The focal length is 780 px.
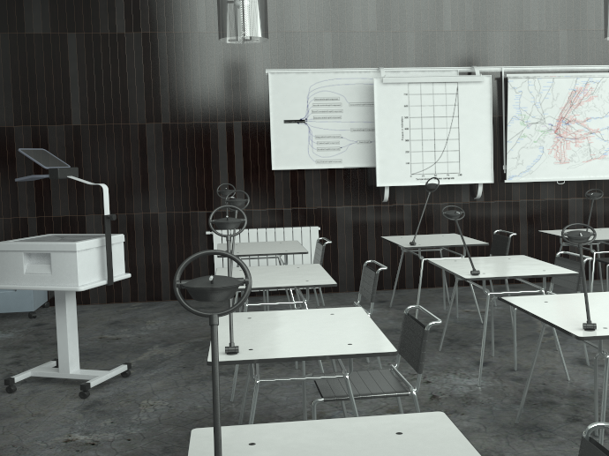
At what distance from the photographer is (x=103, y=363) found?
548 cm

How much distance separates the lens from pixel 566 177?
802 cm

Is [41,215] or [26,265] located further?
[41,215]

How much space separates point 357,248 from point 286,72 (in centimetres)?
190

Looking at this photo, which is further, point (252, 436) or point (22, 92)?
point (22, 92)

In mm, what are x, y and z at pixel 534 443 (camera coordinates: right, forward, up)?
(1094, 3726, -1024)

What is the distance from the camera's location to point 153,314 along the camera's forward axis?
7.17m

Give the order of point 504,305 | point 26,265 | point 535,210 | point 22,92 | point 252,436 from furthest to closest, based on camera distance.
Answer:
point 535,210 → point 22,92 → point 504,305 → point 26,265 → point 252,436

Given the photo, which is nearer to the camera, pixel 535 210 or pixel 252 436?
pixel 252 436

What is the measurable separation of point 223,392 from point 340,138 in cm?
370

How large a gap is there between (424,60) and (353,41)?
0.75 meters

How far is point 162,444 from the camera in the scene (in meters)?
3.90

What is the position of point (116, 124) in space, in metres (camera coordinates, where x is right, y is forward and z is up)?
(-1.82, 7.61, 1.00)

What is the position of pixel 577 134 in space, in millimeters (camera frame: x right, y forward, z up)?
(2813, 7946, 963)

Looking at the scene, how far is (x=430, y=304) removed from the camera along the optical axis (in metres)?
7.19

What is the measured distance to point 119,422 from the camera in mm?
4239

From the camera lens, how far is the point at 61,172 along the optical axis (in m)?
4.74

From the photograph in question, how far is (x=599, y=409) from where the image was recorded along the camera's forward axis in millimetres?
4155

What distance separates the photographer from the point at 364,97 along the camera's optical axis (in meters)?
7.79

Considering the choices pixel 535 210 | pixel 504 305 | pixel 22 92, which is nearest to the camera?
pixel 504 305

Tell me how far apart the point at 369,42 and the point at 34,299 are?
4025 millimetres

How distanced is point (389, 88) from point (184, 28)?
2091 millimetres

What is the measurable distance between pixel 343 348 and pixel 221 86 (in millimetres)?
5149
